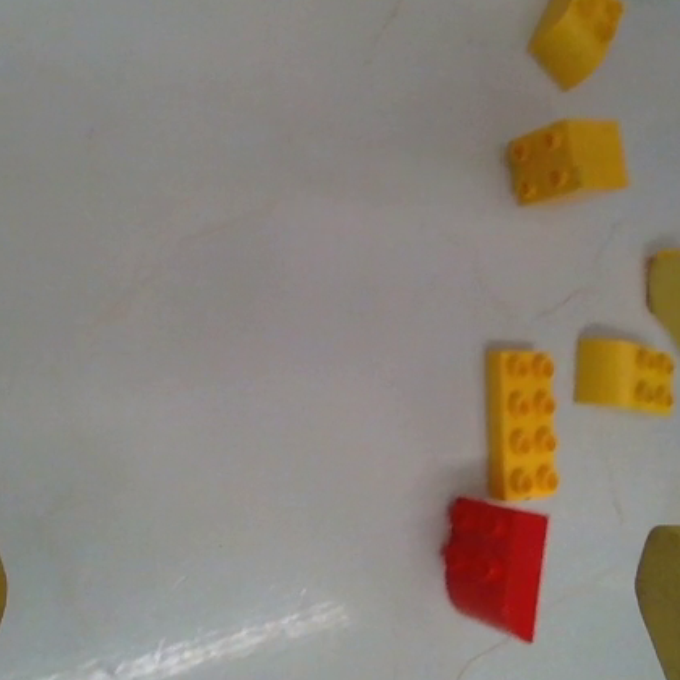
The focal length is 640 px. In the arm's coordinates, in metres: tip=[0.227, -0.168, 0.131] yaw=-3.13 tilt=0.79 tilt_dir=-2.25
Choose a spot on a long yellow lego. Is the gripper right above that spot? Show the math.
Long yellow lego: at (522, 405)
Where the gripper would land: (108, 486)
Error right in the image ≈ 0.170 m
Error up in the image ≈ 0.022 m
Image right, in the arm's axes = (cos(yaw), sin(yaw)) = (cos(-3.13), sin(-3.13)) = (-1.000, -0.012)
Image up, in the arm's axes = (-sin(yaw), cos(yaw)) = (0.012, -1.000)
Move = error right × image right + error up × image up = 0.170 × (-1.000, -0.012) + 0.022 × (0.012, -1.000) = (-0.170, -0.024) m
Goal = tip + move = (0.227, -0.168) + (-0.170, -0.024) = (0.057, -0.192) m
Distance to move = √((-0.170)² + (-0.024)²) = 0.172 m
Lined up (within 0.02 m)? 0.172 ≥ 0.02, so no
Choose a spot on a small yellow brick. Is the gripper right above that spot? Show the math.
Small yellow brick: at (625, 374)
Where the gripper would land: (108, 486)
Error right in the image ≈ 0.232 m
Error up in the image ≈ 0.036 m
Image right, in the arm's axes = (cos(yaw), sin(yaw)) = (cos(-3.13), sin(-3.13)) = (-1.000, -0.012)
Image up, in the arm's axes = (-sin(yaw), cos(yaw)) = (0.012, -1.000)
Move = error right × image right + error up × image up = 0.232 × (-1.000, -0.012) + 0.036 × (0.012, -1.000) = (-0.232, -0.039) m
Goal = tip + move = (0.227, -0.168) + (-0.232, -0.039) = (-0.005, -0.207) m
Distance to move = √((-0.232)² + (-0.039)²) = 0.235 m
Lined up (within 0.02 m)? 0.235 ≥ 0.02, so no
